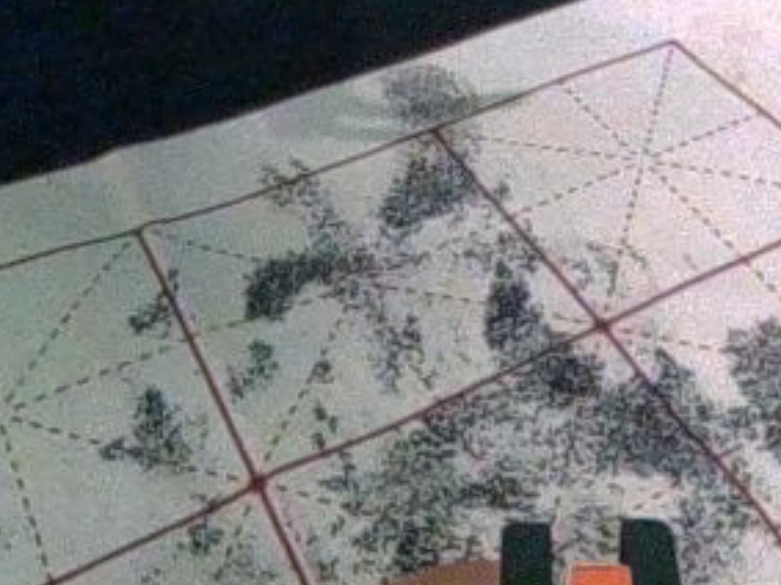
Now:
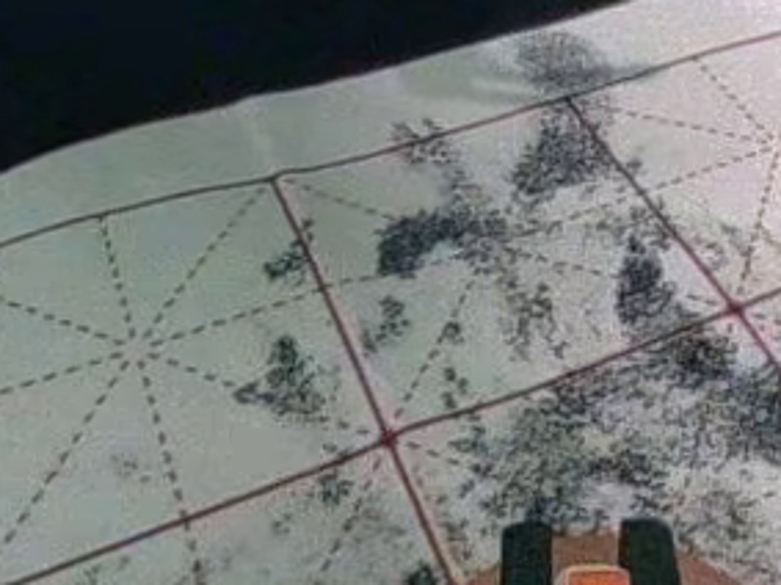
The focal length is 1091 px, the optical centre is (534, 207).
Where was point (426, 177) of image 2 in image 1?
[294, 218]
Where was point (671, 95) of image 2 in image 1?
[537, 119]
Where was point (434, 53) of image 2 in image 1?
[300, 94]
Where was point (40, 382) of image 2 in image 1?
out of view
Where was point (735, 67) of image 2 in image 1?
[598, 88]
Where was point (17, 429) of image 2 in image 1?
out of view
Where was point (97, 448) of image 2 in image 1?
out of view
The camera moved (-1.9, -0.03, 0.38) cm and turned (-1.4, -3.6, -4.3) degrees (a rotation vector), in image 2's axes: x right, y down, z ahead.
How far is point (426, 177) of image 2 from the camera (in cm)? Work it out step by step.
In image 1: (294, 218)
Lens distortion: small
With the camera's turn undone = (294, 218) rotated by (1.4, 3.6, 4.3) degrees = (366, 176)
Parallax in x = 366 − 426 = -60 px
Pixels from centre = 366 − 534 = -168 px
Depth = (focal length × move right − pixels from centre × move ahead) ÷ parallax = (1091 × (-1.9) − (-168) × 0.38) ÷ (-60) = (-2072.9 − (-63.84)) ÷ (-60) = -2009.06 ÷ (-60) = 33.5 cm
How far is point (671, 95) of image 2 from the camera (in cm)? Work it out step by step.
In image 1: (537, 119)
Lens distortion: small
With the camera's turn undone = (537, 119) rotated by (1.4, 3.6, 4.3) degrees = (613, 95)
Parallax in x = 613 − 671 = -58 px
Pixels from centre = 613 − 534 = 79 px
Depth = (focal length × move right − pixels from centre × move ahead) ÷ parallax = (1091 × (-1.9) − 79 × 0.38) ÷ (-58) = (-2072.9 − 30.02) ÷ (-58) = -2102.92 ÷ (-58) = 36.3 cm
